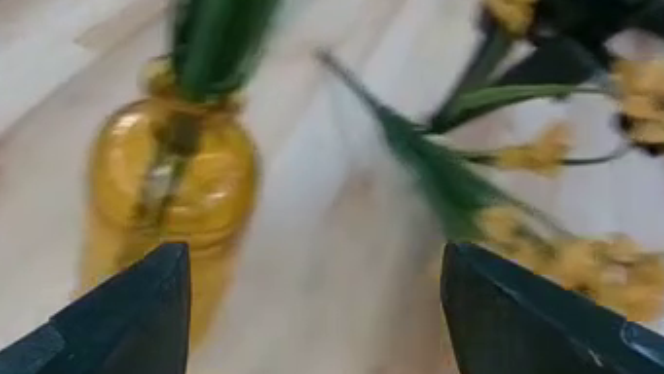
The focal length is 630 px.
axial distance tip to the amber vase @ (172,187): 9.6cm
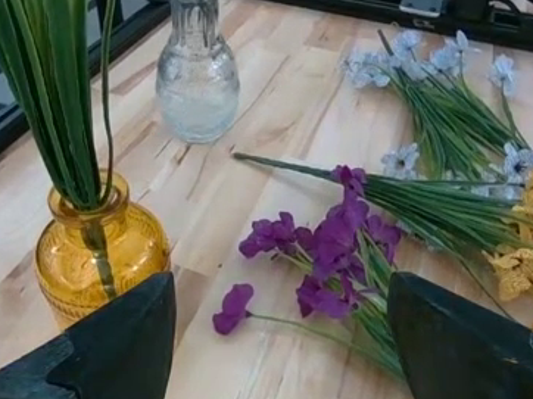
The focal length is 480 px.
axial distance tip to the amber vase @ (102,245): 9.2cm
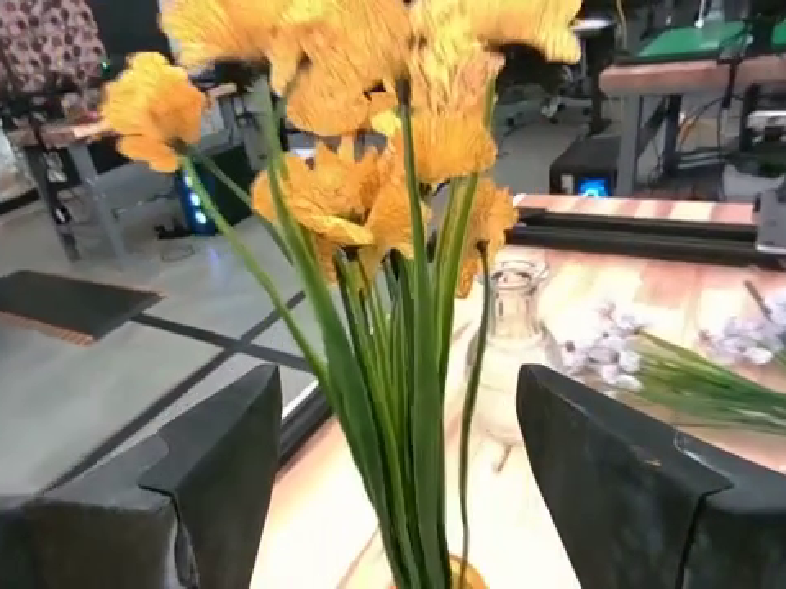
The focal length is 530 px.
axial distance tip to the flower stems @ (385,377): 2.9cm
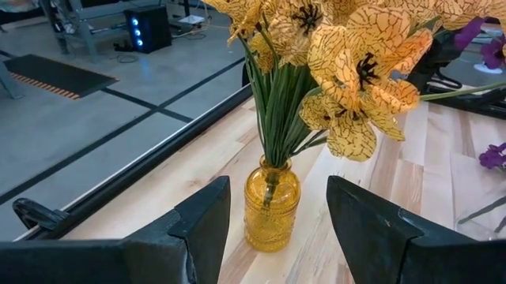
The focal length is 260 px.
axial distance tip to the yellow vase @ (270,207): 13.3cm
